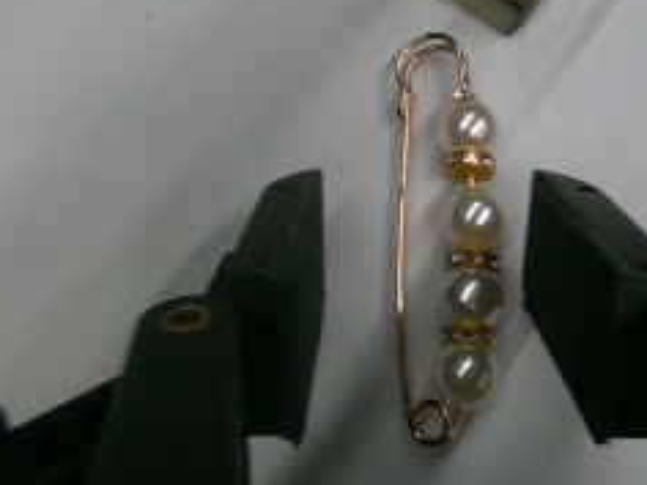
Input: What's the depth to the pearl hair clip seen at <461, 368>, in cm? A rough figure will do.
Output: It's roughly 11 centimetres from the lens.
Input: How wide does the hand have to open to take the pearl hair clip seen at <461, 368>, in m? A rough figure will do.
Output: Something like 0.02 metres.
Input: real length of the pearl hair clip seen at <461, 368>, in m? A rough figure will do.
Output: Around 0.08 metres long.
